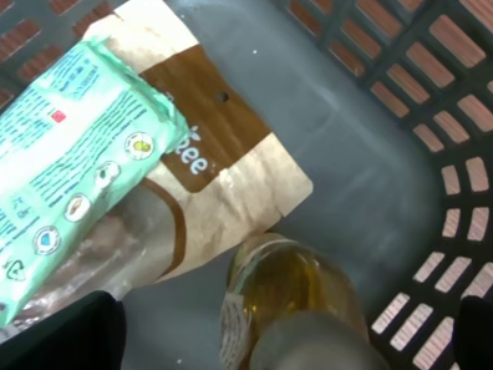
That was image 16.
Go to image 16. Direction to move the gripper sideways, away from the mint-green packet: right.
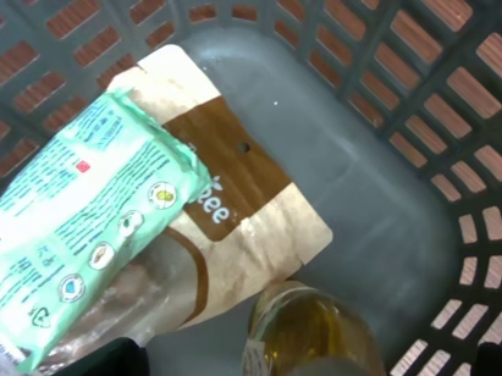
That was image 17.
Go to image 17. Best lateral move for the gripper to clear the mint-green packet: right.
